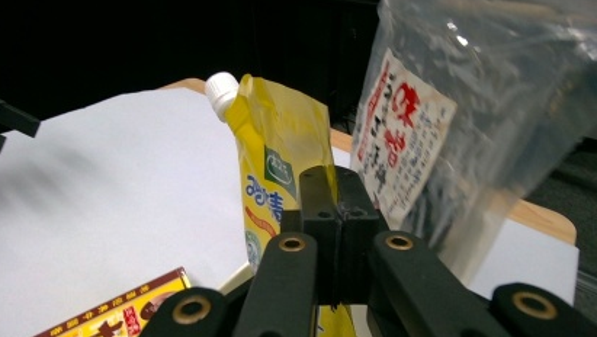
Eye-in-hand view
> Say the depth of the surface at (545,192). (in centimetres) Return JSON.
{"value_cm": 143.1}
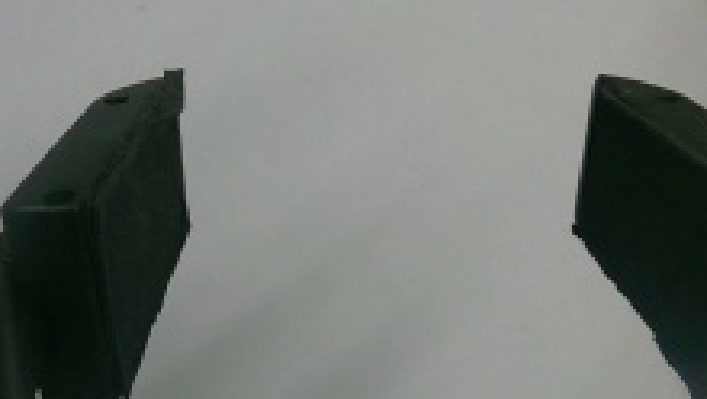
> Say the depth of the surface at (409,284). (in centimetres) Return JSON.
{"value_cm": 19.0}
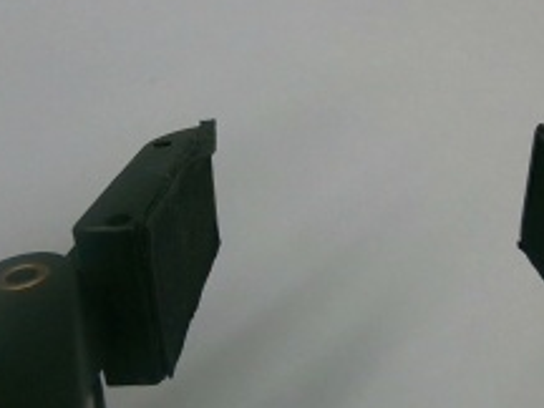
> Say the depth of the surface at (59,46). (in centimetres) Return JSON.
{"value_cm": 21.1}
